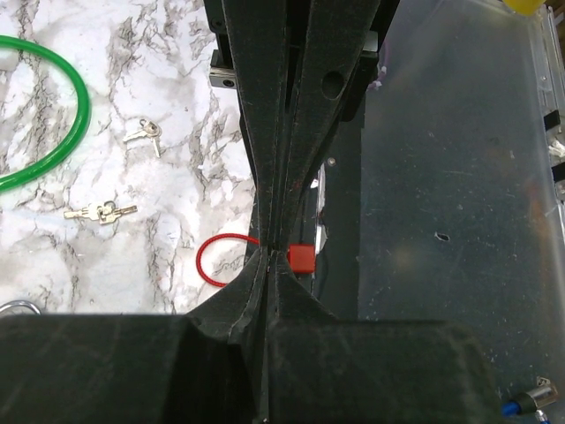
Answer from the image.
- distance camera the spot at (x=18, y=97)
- About 0.392 m.
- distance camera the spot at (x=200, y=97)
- About 0.461 m.
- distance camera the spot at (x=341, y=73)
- About 0.118 m.
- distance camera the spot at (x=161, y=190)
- About 0.409 m.
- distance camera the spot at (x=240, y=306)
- About 0.086 m.
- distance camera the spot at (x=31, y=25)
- About 0.422 m.
